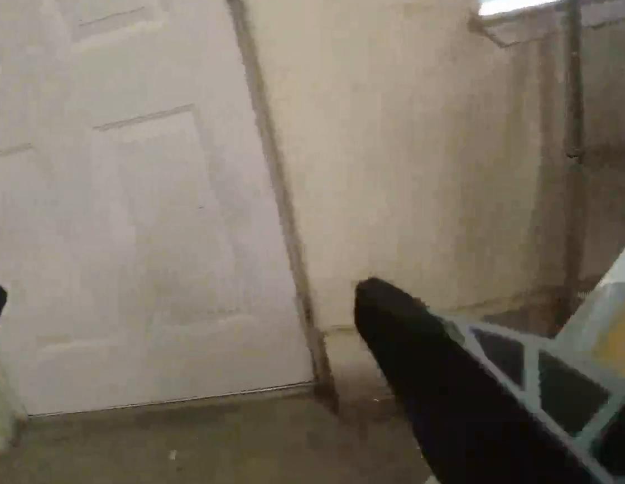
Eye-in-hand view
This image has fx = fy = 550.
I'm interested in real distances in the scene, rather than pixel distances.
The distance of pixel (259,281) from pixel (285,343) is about 0.19 metres.
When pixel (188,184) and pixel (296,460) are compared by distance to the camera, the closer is pixel (188,184).
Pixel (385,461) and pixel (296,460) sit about 0.20 metres from each other.
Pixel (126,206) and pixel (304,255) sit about 0.40 metres from each other.
